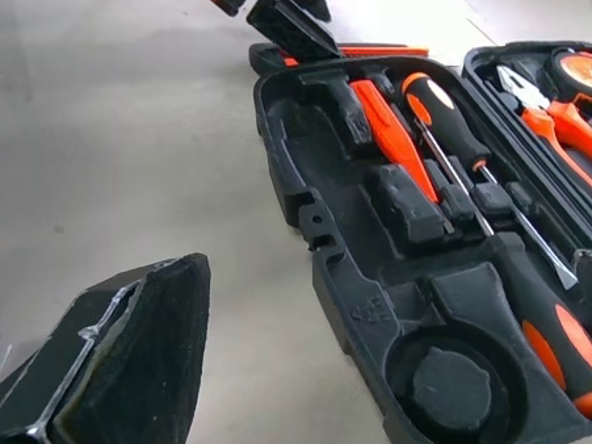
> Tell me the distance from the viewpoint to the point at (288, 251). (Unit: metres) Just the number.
0.262
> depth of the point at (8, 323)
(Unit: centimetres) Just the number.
23.1
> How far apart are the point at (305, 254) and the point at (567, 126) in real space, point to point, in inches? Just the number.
7.3
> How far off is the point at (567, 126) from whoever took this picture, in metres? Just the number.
0.306
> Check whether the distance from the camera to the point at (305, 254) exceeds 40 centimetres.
No.
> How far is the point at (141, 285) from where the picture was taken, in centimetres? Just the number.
7.7
